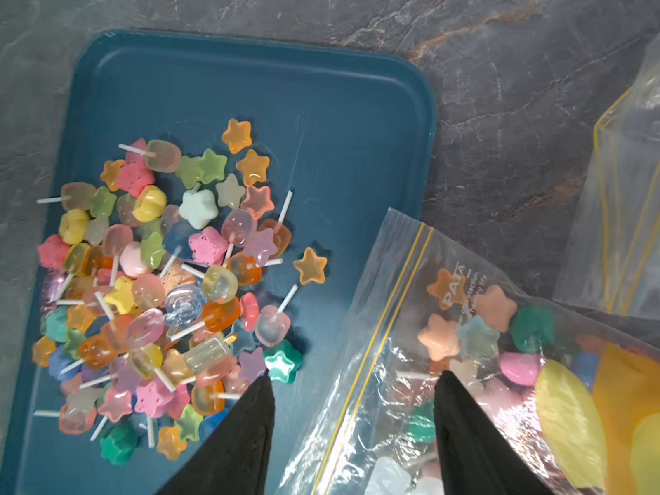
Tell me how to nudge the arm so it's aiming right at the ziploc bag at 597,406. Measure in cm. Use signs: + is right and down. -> (12, 4)
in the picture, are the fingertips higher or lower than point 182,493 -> higher
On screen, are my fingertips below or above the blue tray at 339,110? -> below
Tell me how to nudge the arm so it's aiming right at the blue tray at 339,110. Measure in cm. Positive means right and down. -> (-1, -8)
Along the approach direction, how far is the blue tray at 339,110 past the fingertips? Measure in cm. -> 13
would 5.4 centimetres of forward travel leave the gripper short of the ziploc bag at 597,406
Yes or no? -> no
